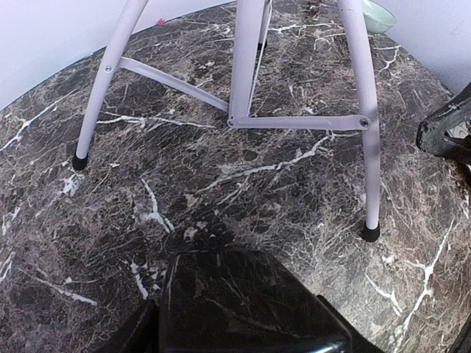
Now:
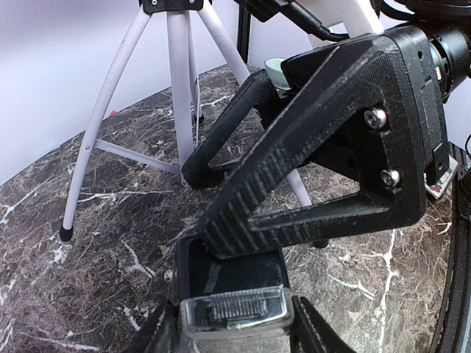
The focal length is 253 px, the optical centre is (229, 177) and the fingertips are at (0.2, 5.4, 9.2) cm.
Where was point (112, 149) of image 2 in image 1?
[143, 71]
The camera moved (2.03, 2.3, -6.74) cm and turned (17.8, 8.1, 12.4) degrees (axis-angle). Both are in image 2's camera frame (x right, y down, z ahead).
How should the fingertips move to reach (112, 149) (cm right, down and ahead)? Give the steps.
In image 1: (143, 71)
Lens distortion: too large to triangulate
Depth by eye ≈ 26.5 cm
Right of the camera ≈ -13.3 cm
Down from the camera ≈ -3.1 cm
From the fingertips = (right, down, depth) - fingertips = (-13.3, -3.1, 26.5) - (0.2, 5.4, 9.2) = (-13.5, -8.5, 17.3) cm
Would closing now pinch that exact spot? no
